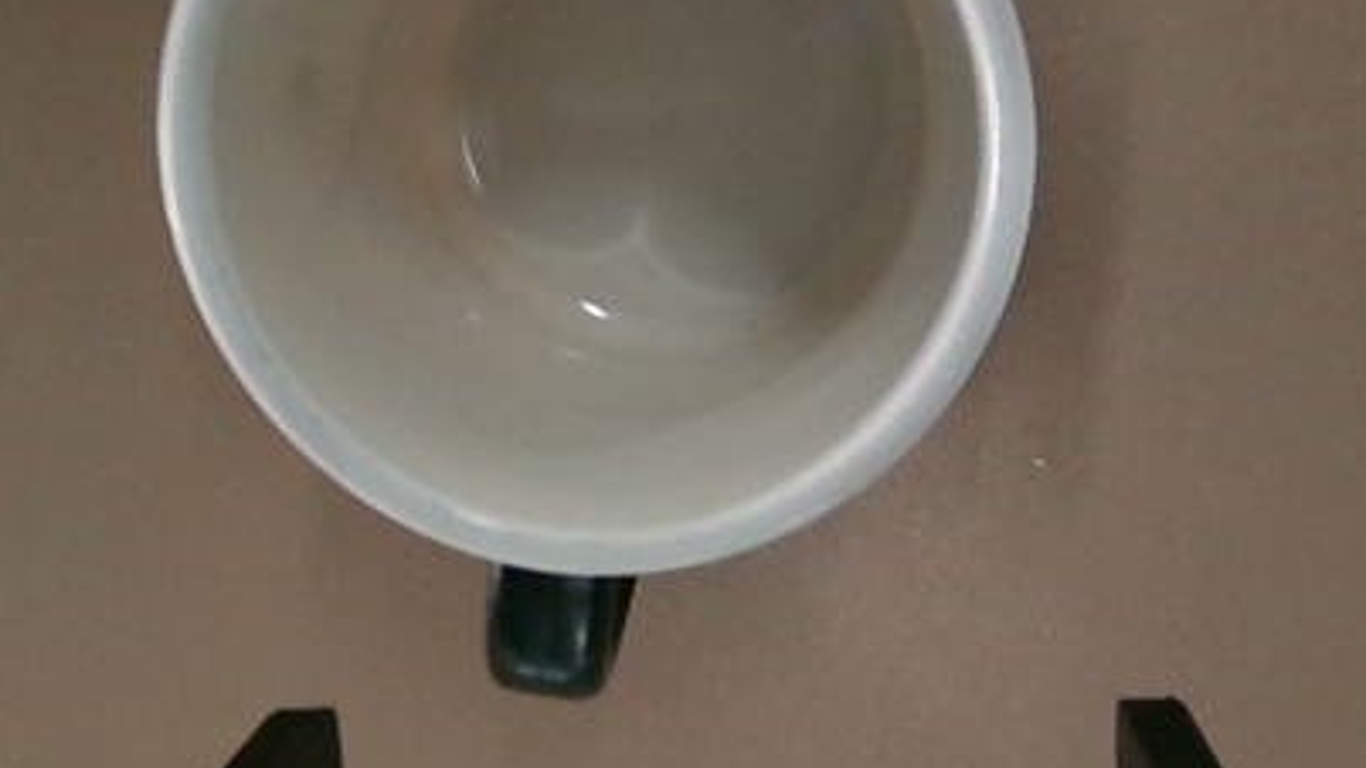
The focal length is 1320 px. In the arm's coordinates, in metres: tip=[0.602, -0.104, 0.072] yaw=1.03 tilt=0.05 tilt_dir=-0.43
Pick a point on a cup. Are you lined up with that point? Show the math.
Cup: at (596, 103)
Where the gripper would land: (753, 511)
Offset right in the image ≈ -0.025 m
Offset up in the image ≈ 0.073 m
Image right, in the arm's axes = (cos(yaw), sin(yaw)) = (cos(1.03), sin(1.03)) = (0.515, 0.857)
Image up, in the arm's axes = (-sin(yaw), cos(yaw)) = (-0.857, 0.515)
Move = offset right * image right + offset up * image up = -0.025 * (0.515, 0.857) + 0.073 * (-0.857, 0.515) = (-0.075, 0.016) m
New position = tip + move = (0.602, -0.104) + (-0.075, 0.016) = (0.527, -0.088) m
Length of the move = sqrt((-0.075)^2 + 0.016^2) = 0.077 m
Lined up (within 0.02 m)? 0.077 >= 0.02, so no
